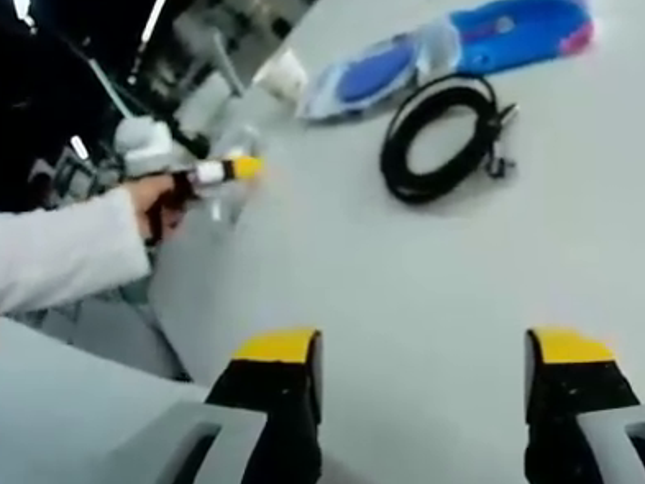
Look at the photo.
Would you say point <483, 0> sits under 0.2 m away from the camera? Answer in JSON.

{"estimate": false}

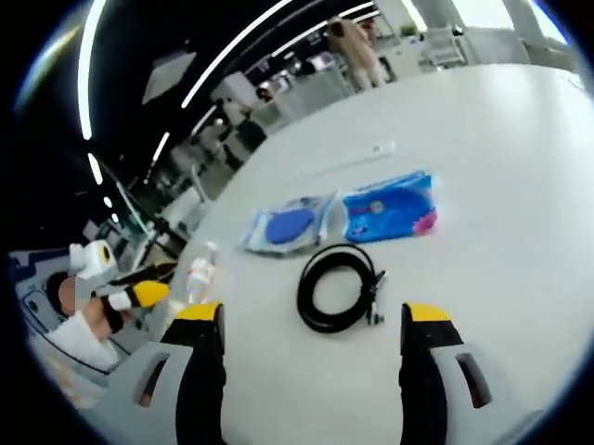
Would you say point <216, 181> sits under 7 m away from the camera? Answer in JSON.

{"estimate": true}

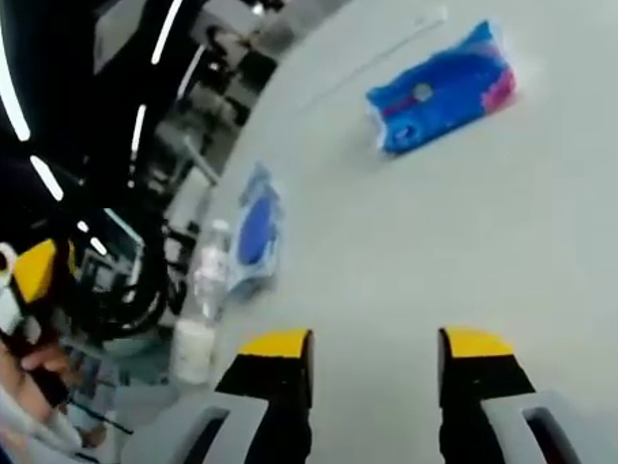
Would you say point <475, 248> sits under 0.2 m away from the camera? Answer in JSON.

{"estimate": true}

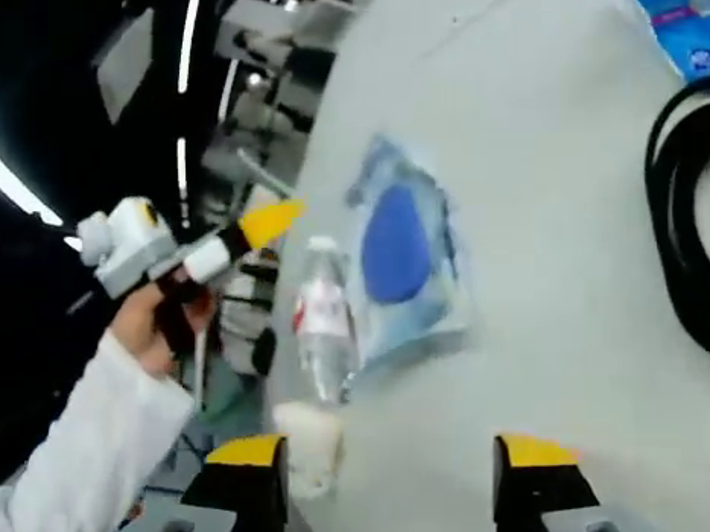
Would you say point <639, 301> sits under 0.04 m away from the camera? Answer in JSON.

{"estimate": false}

